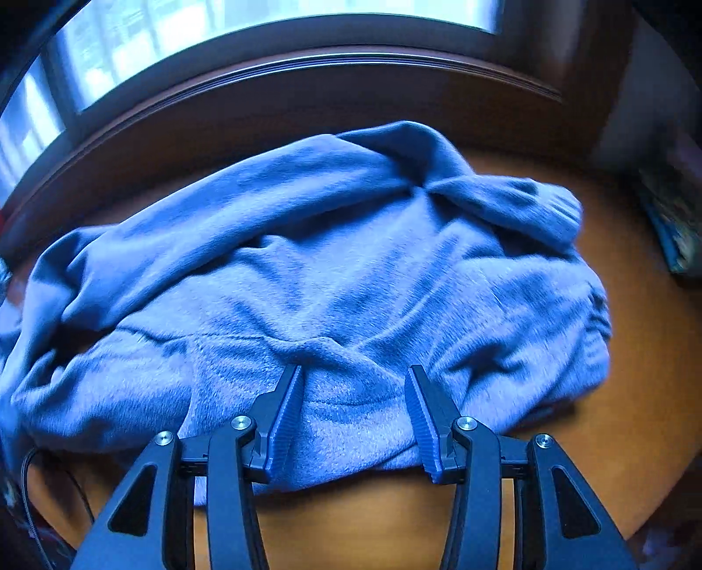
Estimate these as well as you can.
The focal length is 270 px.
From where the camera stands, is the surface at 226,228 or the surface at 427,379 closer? surface at 427,379
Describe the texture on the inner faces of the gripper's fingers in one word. Ridged
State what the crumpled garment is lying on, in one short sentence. The garment is lying on a brown wooden surface.
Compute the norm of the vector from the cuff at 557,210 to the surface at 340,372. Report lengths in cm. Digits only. 15.2
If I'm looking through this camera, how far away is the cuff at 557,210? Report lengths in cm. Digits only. 12.0
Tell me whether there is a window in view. Yes, part of a window is visible at the top.
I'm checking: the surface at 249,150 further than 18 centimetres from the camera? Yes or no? yes
